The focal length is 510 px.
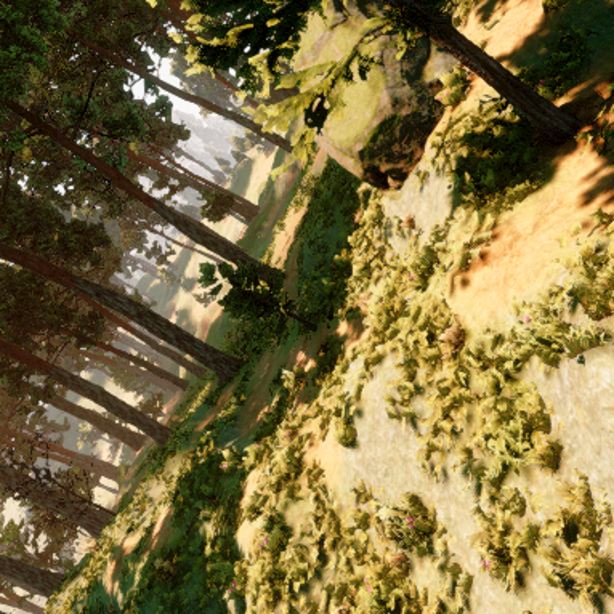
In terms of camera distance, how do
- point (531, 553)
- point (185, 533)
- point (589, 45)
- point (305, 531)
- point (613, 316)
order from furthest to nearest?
point (185, 533)
point (305, 531)
point (589, 45)
point (531, 553)
point (613, 316)

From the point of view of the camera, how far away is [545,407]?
5399 millimetres

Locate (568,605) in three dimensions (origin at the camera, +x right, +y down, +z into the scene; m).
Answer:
(2.32, 2.61, 5.22)

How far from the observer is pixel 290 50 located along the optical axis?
603 cm

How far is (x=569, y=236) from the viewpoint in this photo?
19.1 feet

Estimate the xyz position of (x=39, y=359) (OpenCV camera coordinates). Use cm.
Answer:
(-1358, 252, 2593)

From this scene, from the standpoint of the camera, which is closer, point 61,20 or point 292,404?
point 292,404

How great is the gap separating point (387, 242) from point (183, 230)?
11144 millimetres

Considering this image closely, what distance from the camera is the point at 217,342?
40.8m

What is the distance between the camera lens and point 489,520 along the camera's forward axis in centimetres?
605

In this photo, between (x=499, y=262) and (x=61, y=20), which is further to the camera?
(x=61, y=20)

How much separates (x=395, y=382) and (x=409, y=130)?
16.4 ft

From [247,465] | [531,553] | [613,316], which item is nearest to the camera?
[613,316]

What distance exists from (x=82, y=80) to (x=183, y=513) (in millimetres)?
29667

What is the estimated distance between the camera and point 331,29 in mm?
11236

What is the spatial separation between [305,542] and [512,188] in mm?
6971

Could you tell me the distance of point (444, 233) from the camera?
8032mm

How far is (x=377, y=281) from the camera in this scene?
12.0 metres

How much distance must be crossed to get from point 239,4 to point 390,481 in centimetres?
693

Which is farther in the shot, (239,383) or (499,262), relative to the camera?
(239,383)

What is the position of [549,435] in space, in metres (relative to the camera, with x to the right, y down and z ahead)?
(2.34, 1.19, 5.40)

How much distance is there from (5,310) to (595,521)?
37998mm

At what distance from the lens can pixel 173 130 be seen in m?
54.7
